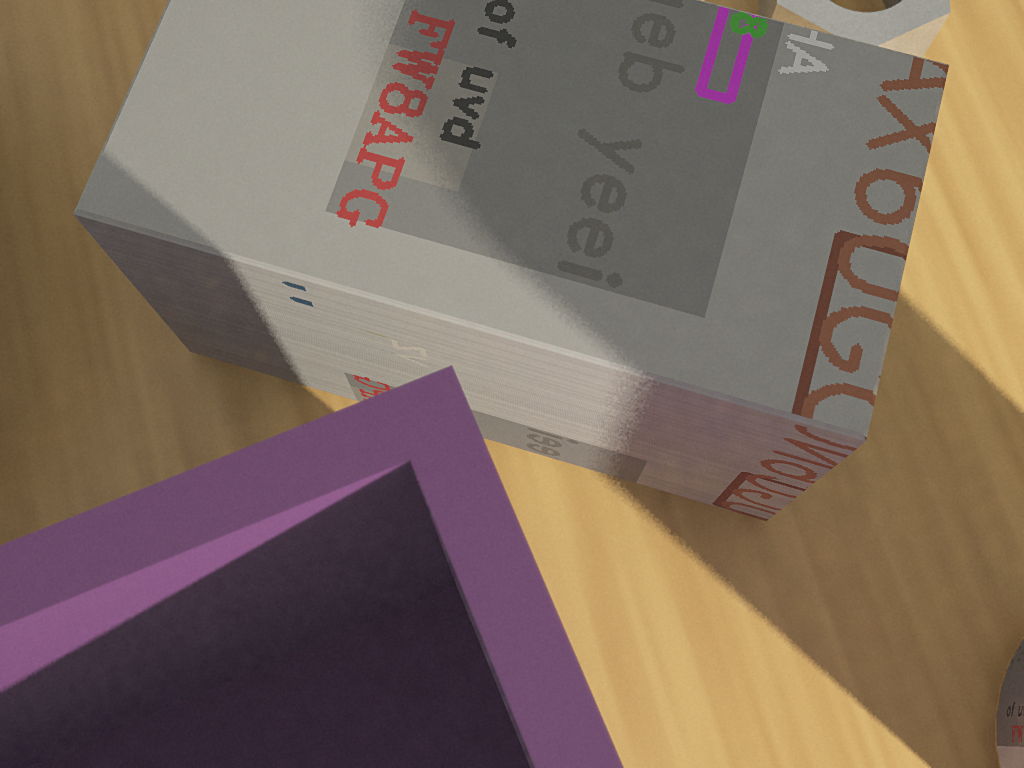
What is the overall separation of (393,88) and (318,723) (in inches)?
4.89

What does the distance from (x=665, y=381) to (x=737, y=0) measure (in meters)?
0.14

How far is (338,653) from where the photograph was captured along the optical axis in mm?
235

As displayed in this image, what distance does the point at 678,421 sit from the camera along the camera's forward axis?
0.20 metres

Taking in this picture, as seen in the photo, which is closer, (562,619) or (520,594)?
(520,594)

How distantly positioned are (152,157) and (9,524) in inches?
3.91

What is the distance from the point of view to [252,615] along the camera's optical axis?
17.6 centimetres

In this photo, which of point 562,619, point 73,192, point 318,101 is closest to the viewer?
point 318,101

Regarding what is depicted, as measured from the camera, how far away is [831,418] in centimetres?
17.7

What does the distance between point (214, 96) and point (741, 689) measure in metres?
0.15

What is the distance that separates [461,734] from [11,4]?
202 mm

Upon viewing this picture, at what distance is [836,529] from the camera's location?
0.806ft

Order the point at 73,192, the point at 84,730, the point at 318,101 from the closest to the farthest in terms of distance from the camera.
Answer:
the point at 318,101
the point at 84,730
the point at 73,192

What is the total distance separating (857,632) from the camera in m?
0.24

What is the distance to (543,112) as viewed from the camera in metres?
0.19

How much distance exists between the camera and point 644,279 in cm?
18.3

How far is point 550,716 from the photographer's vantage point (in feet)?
0.39

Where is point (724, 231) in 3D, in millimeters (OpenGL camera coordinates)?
(34, 24, -186)

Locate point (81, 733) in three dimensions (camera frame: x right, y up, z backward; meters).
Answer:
(-0.080, -0.065, -0.217)

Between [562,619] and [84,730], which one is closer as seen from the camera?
[84,730]

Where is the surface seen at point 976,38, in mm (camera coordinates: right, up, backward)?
(112, 83, -279)

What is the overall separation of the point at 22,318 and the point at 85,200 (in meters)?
0.08
